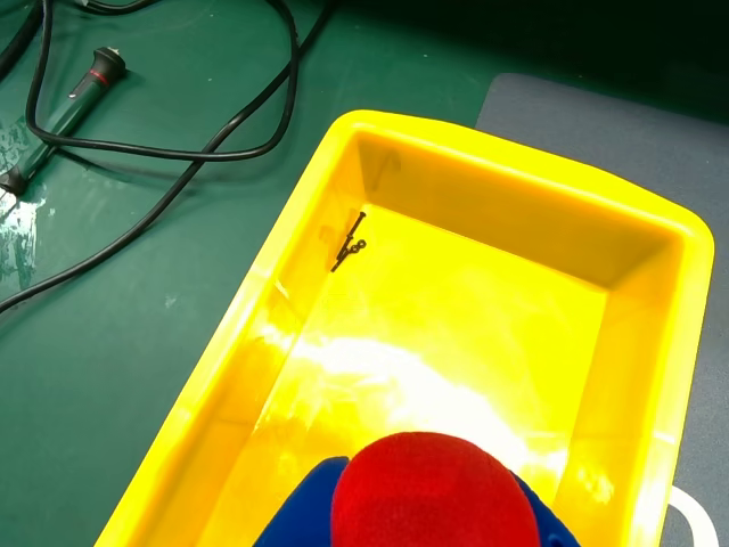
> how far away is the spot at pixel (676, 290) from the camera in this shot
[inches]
5.5 in
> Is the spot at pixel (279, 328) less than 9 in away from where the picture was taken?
yes
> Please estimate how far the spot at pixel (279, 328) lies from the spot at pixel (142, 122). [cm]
16.1 cm
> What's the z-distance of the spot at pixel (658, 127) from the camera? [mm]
208 mm
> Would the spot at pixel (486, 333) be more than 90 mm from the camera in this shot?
yes
